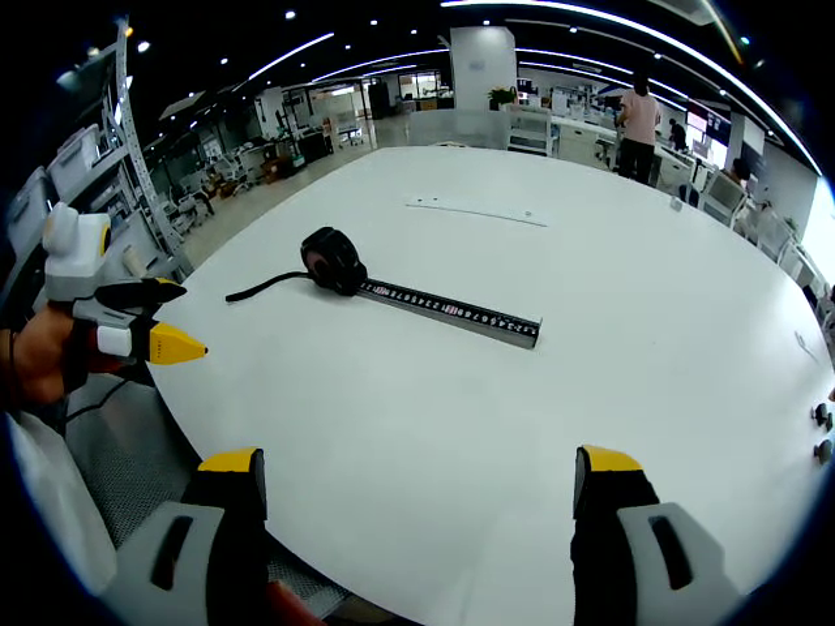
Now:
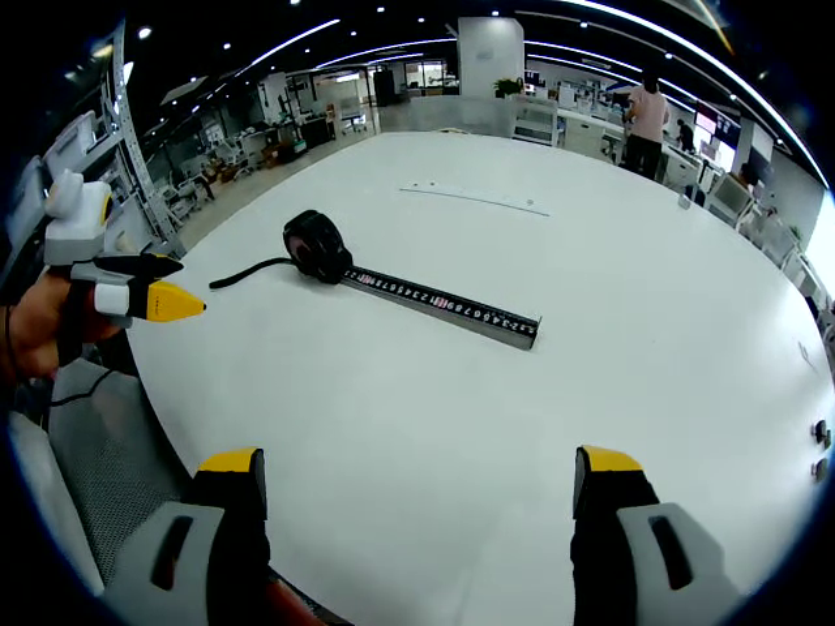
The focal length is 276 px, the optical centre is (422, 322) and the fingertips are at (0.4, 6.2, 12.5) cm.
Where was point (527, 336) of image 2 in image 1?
[530, 337]
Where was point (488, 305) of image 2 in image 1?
[494, 311]
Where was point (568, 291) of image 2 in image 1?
[566, 295]
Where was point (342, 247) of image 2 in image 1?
[358, 261]
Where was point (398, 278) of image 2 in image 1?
[411, 289]
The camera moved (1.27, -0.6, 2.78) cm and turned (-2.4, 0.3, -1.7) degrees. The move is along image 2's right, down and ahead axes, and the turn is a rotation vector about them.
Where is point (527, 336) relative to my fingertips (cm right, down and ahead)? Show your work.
Match in image 1: (530, 337)
Lens distortion: small
With the camera's turn undone = (530, 337) rotated by (2.4, -0.3, 1.7) degrees = (528, 329)
Disparity in y = 329 - 336 = -7 px, too small to triangulate
Depth by eye ≈ 24.6 cm
Right of the camera ≈ 9.8 cm
Down from the camera ≈ 1.3 cm
Offset = (right, down, depth) - fingertips = (9.8, 1.3, 24.6) - (0.4, 6.2, 12.5) = (9.4, -4.9, 12.1) cm
Would the fingertips close on that exact spot? no
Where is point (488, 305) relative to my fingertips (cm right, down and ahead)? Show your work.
Match in image 1: (494, 311)
Lens distortion: small
With the camera's turn undone = (494, 311) rotated by (2.4, -0.3, 1.7) degrees = (493, 302)
Disparity in x = 493 - 488 = 5 px, too small to triangulate
Depth by eye ≈ 27.3 cm
Right of the camera = (x - centre x) * depth / focal length = (488 - 422) * 27.3 / 276 = 6.5 cm
Down from the camera = (y - centre y) * depth / focal length = (305 - 322) * 27.3 / 276 = -1.7 cm
Offset = (right, down, depth) - fingertips = (6.5, -1.7, 27.3) - (0.4, 6.2, 12.5) = (6.1, -7.9, 14.8) cm
Would the fingertips close on that exact spot? no
